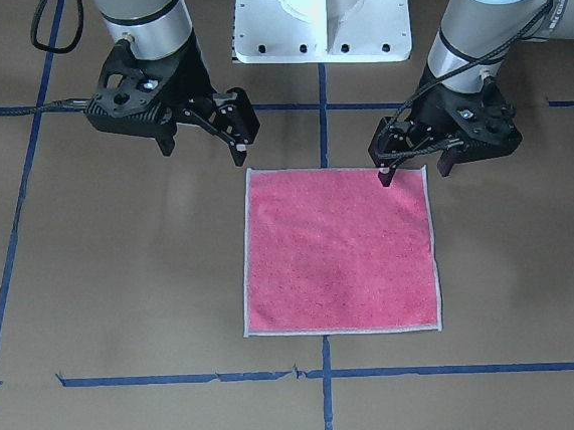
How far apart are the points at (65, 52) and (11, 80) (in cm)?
8.5
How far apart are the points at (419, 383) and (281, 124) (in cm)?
41.8
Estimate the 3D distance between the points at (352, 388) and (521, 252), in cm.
28.9
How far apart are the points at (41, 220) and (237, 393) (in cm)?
35.4
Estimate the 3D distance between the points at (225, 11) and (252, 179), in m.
0.31
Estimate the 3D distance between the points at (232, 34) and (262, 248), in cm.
36.1
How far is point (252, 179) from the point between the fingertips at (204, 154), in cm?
12.3
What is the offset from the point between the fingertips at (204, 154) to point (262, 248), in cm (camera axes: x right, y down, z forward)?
5.7, 10.7, 7.4
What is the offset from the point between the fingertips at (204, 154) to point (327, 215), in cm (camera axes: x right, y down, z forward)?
13.9, 6.2, 9.6
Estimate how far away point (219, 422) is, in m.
0.81
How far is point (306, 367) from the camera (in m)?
0.84
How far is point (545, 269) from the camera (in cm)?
90.8
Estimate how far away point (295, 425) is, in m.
0.81
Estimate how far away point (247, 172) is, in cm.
94.7
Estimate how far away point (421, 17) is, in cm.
106.6
